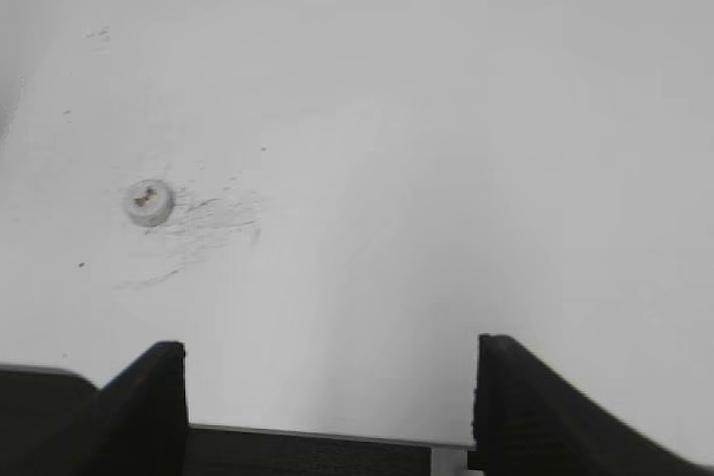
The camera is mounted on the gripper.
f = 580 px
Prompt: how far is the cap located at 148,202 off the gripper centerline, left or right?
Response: Roughly 113 mm left.

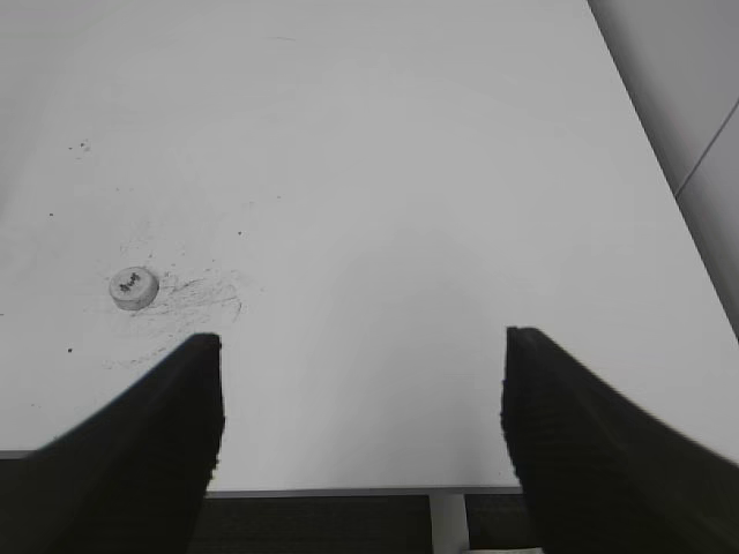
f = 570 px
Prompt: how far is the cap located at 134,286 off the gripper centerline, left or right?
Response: Roughly 152 mm left.

